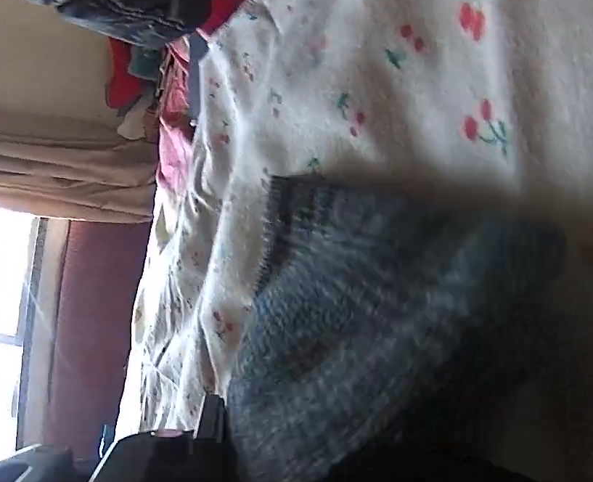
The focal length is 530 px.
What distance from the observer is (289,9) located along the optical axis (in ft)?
0.739

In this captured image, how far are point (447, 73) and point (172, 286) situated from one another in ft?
1.487

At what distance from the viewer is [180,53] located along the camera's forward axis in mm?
822

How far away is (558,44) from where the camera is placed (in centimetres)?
8.9

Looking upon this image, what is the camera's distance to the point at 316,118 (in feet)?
0.592

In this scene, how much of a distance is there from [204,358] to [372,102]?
0.602 feet

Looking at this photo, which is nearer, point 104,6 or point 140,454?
point 140,454

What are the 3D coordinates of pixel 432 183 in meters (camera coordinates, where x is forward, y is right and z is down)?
(0.134, 0.035, -0.015)

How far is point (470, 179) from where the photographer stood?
0.400 feet

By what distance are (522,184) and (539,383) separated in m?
0.042

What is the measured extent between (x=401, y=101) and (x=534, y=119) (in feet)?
0.161

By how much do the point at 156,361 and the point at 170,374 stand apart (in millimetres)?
63

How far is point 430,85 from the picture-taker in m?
0.131

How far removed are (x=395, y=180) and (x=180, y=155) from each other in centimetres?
64.0

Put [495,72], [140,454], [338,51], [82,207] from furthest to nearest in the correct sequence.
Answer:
1. [82,207]
2. [338,51]
3. [495,72]
4. [140,454]

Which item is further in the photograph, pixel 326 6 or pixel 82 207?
pixel 82 207

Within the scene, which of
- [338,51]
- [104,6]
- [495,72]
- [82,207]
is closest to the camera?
[495,72]

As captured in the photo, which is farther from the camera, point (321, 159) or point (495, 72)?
point (321, 159)

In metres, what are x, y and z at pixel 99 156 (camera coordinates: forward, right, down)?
(2.044, -0.776, -0.347)

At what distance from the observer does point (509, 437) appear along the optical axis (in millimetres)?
87

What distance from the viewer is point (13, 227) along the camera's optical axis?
2232 millimetres

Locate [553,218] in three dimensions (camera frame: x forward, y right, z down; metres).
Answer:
(0.097, 0.050, -0.005)

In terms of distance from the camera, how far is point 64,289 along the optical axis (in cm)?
212.1
